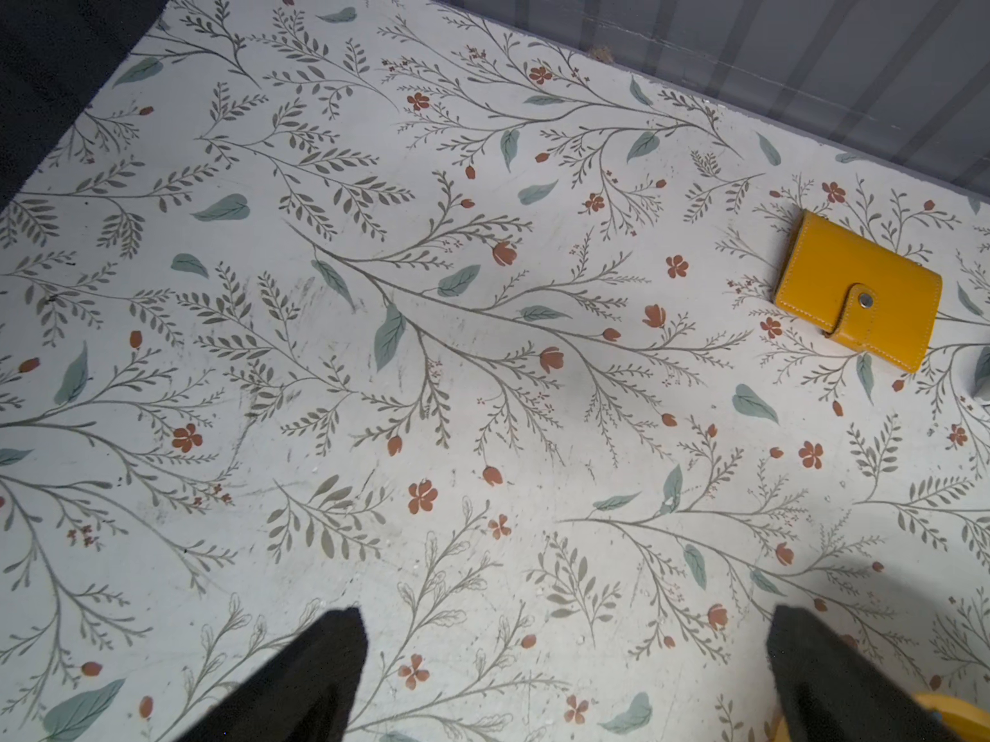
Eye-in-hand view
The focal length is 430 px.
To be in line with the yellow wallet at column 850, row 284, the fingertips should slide 0.193 meters to the right.
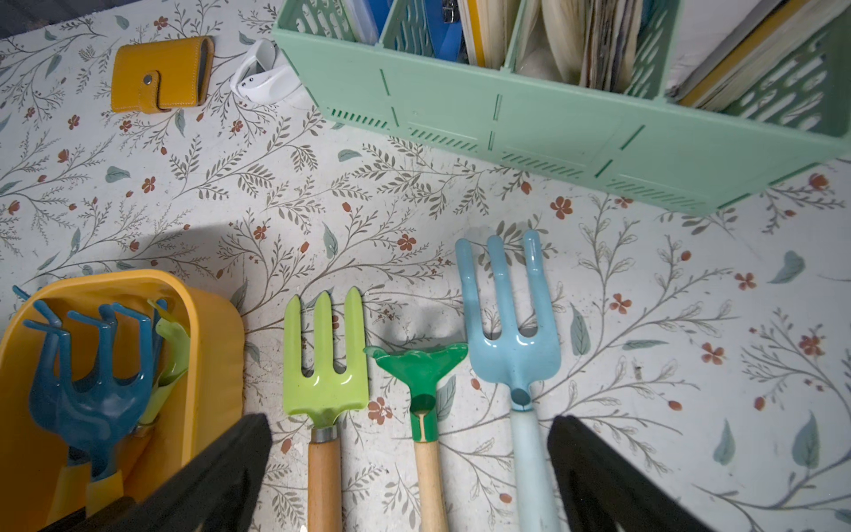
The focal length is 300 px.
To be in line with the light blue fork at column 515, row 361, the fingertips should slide 0.074 meters to the right.
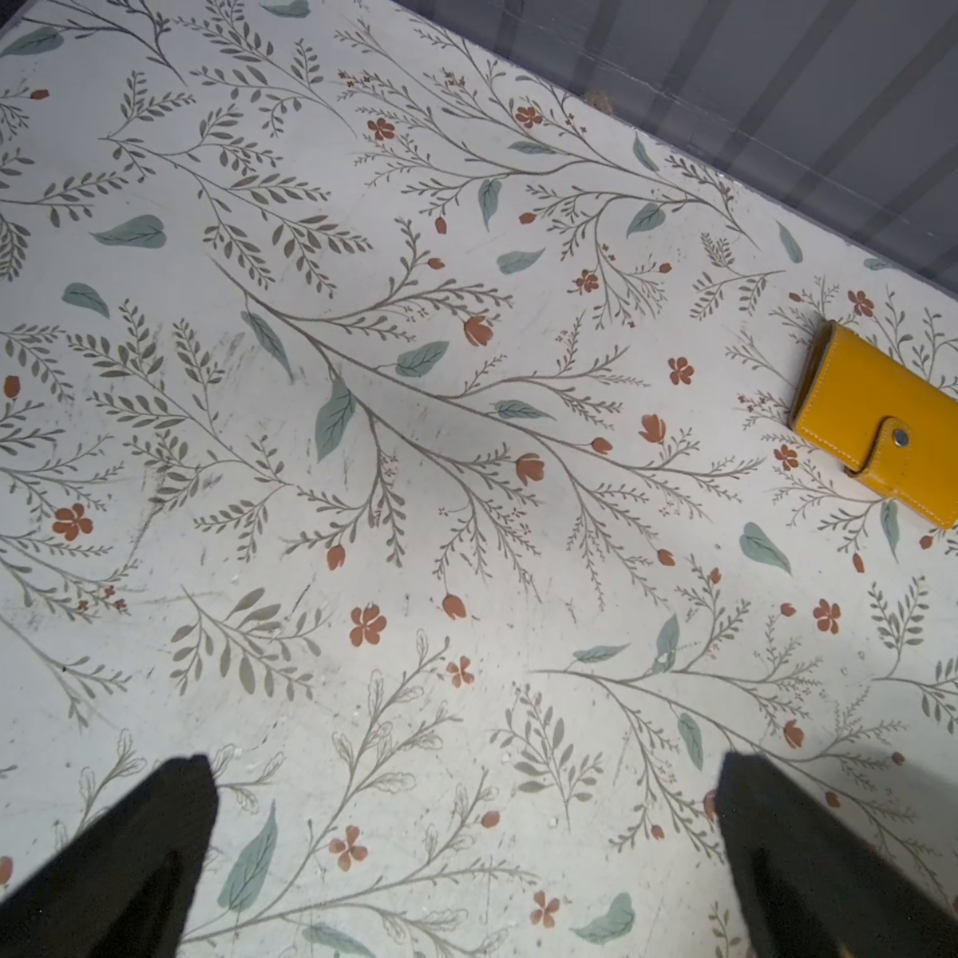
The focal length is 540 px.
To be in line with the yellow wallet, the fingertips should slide 0.243 meters to the right.
